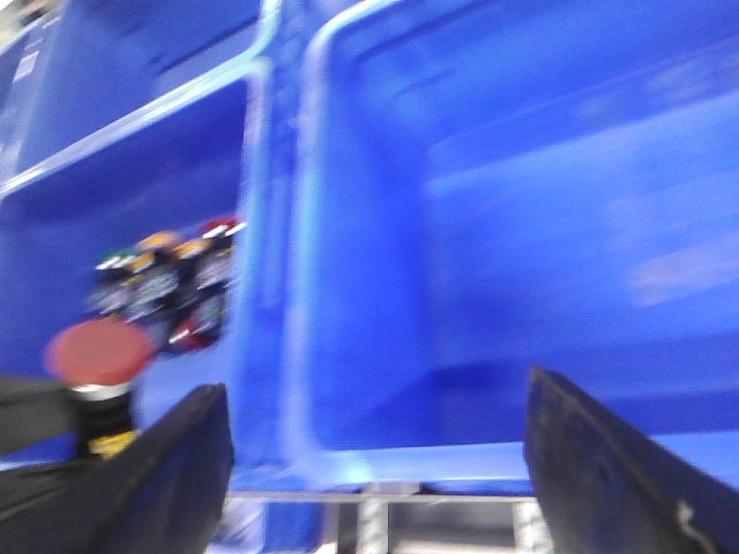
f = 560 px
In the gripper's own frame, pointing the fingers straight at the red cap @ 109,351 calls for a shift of 111 mm to the left and 48 mm down.
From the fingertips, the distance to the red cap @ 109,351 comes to 168 mm.
